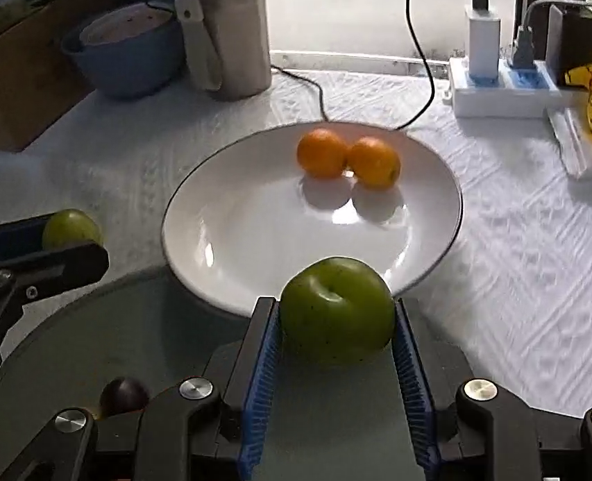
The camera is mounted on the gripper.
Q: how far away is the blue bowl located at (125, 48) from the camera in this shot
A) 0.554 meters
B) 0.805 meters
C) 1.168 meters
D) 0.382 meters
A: D
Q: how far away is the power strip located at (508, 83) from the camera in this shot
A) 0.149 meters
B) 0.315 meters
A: B
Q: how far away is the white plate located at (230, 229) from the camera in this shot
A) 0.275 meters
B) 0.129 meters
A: A
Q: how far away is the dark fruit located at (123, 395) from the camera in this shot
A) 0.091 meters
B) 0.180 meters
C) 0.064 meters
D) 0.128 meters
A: B
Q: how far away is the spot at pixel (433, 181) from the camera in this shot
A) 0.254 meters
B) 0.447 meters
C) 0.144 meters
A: A
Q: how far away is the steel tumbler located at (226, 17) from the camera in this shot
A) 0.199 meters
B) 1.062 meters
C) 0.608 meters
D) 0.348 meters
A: D
